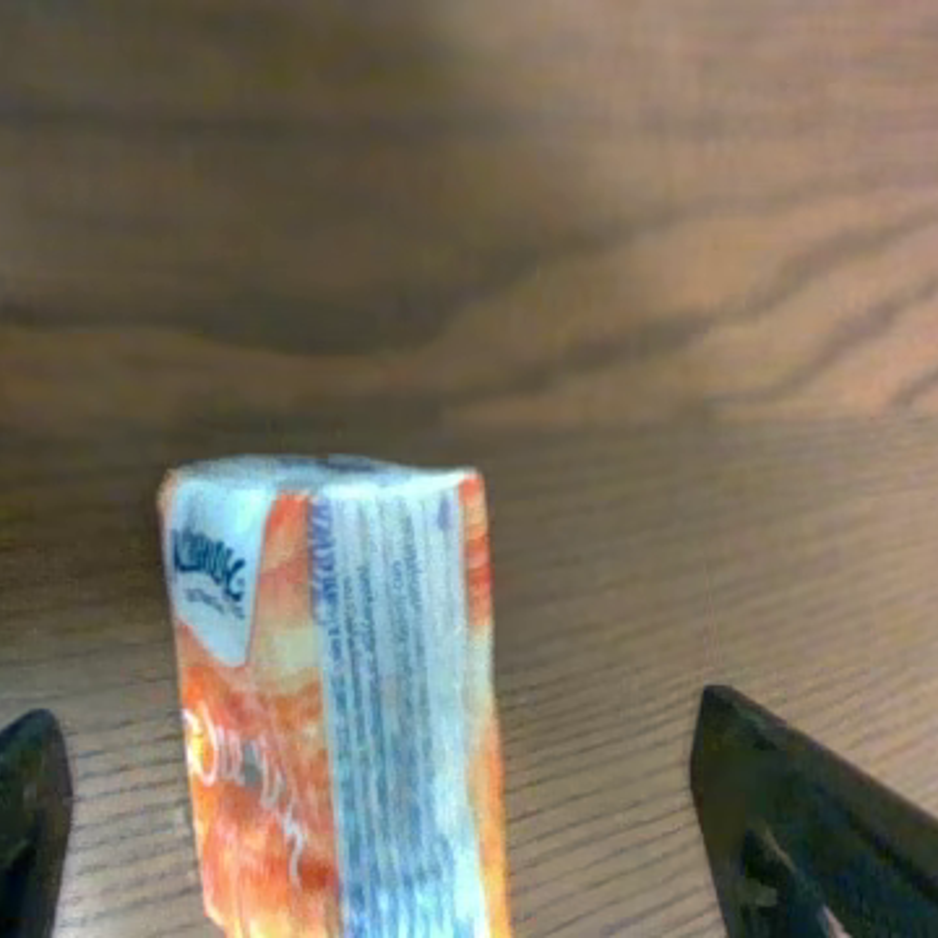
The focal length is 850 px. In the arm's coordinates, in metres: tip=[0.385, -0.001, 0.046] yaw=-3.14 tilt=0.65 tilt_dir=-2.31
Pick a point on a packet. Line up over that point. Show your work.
Packet: pixel (326, 561)
Spot straight below the gripper: (221, 684)
Error right in the image ≈ -0.009 m, after correcting for the viewing angle (in raw pixels, the point is right of the landing spot)
Error up in the image ≈ 0.025 m
Image right, in the arm's axes = (cos(yaw), sin(yaw)) = (cos(-3.14), sin(-3.14)) = (-1.000, -0.002)
Image up, in the arm's axes = (-sin(yaw), cos(yaw)) = (0.002, -1.000)
Move = error right * image right + error up * image up = -0.009 * (-1.000, -0.002) + 0.025 * (0.002, -1.000) = (0.009, -0.025) m
New position = tip + move = (0.385, -0.001) + (0.009, -0.025) = (0.394, -0.026) m
Distance to move = sqrt(0.009^2 + (-0.025)^2) = 0.027 m
Already lined up (within 0.02 m)? 0.027 >= 0.02, so no
